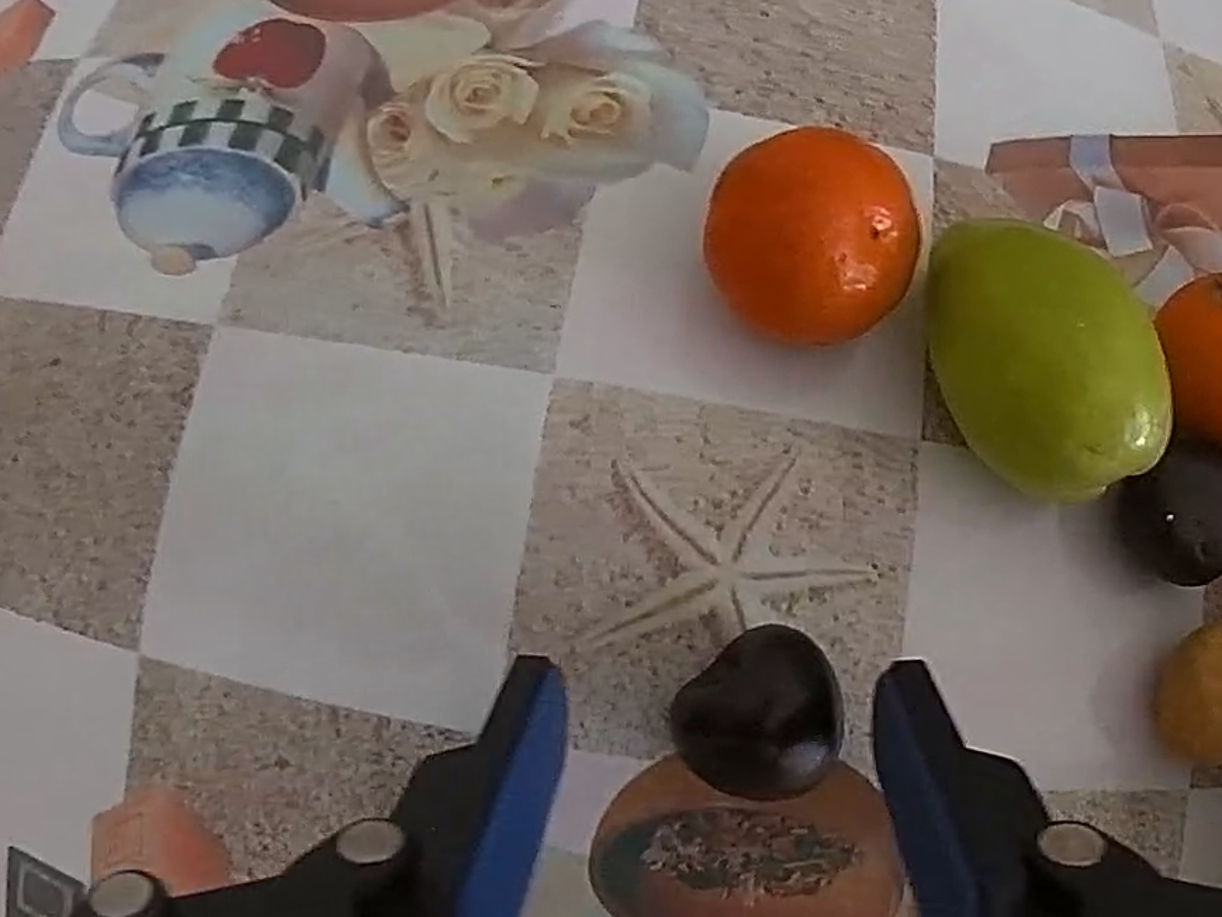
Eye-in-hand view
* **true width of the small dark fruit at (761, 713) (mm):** 26
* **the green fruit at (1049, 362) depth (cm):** 13
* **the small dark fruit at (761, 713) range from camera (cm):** 12
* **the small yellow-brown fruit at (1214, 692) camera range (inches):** 5
